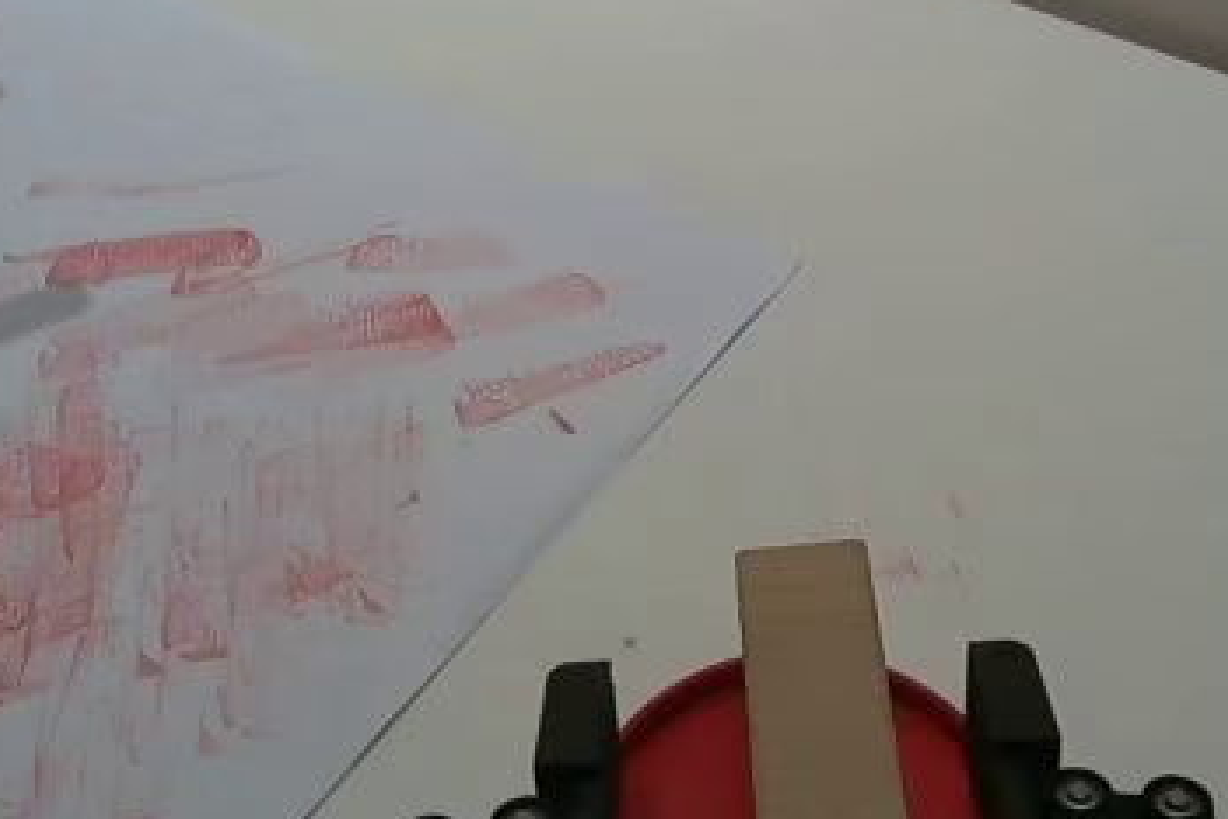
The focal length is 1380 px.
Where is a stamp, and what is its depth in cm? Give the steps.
Position in the image: (820, 733)
Edges: (751, 761), (898, 747)
Apparent size = sqrt((898 - 751)^2 + (761 - 747)^2) = 148 px
True size ≈ 1.6 cm
Depth = focal length * true size / apparent size = 1380 * 1.6 / 148 = 14.9 cm
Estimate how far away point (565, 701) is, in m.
0.163
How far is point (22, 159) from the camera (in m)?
0.308
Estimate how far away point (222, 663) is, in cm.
22.3
